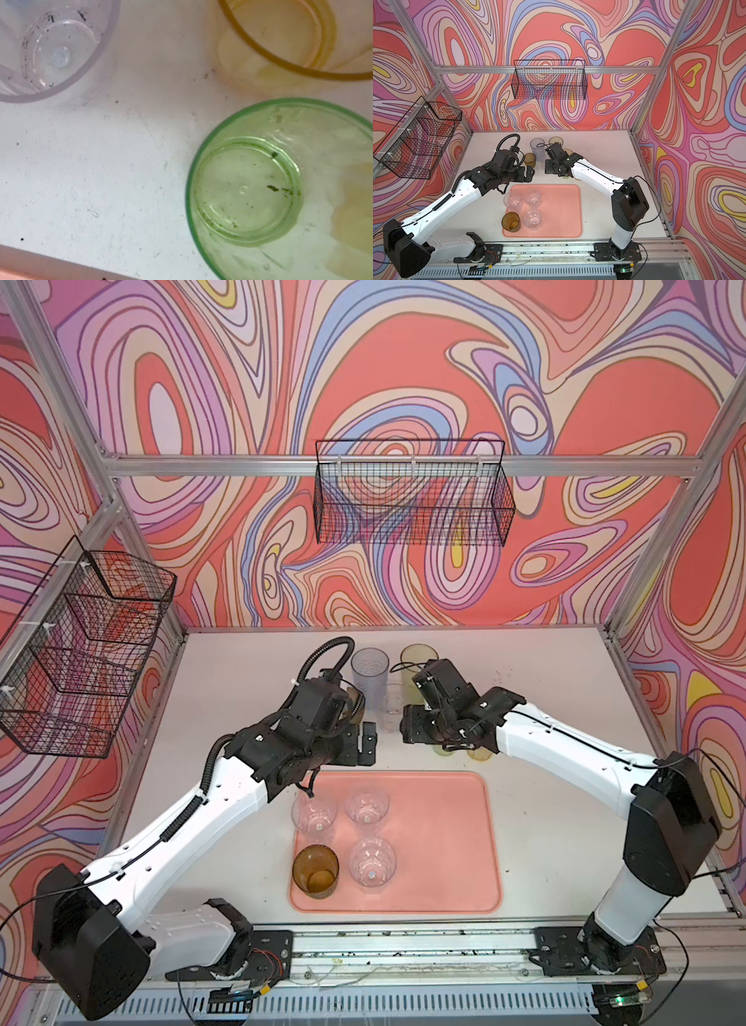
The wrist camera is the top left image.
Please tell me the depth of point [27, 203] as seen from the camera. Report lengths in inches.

8.7 inches.

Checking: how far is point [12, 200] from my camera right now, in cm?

21.9 centimetres.

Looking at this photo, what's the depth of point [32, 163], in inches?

8.7 inches.

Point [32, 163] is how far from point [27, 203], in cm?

2.5 centimetres.

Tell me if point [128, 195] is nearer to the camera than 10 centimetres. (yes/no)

No.

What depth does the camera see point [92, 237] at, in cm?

22.4 centimetres.

